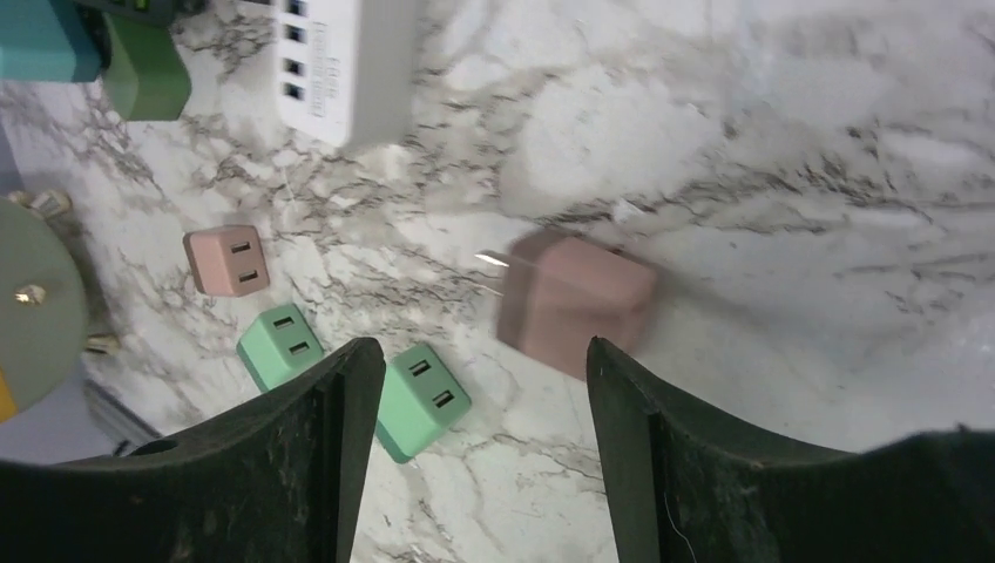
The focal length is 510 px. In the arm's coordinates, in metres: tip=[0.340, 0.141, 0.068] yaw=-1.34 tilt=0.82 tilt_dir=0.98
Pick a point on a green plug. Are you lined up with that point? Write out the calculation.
Green plug: at (278, 348)
Where the gripper would land if lowered straight down: (539, 317)
Error right in the picture ~ -0.177 m
Error up in the picture ~ -0.058 m
Picture right, in the arm's axes = (cos(yaw), sin(yaw)) = (cos(-1.34), sin(-1.34)) = (0.229, -0.973)
Picture up, in the arm's axes = (-sin(yaw), cos(yaw)) = (0.973, 0.229)
Move = error right * picture right + error up * picture up = -0.177 * (0.229, -0.973) + (-0.058) * (0.973, 0.229) = (-0.097, 0.159) m
Goal = tip + move = (0.340, 0.141) + (-0.097, 0.159) = (0.243, 0.300) m
Length of the move = sqrt((-0.097)**2 + 0.159**2) = 0.186 m
Lined up (within 0.02 m)? 0.186 >= 0.02, so no
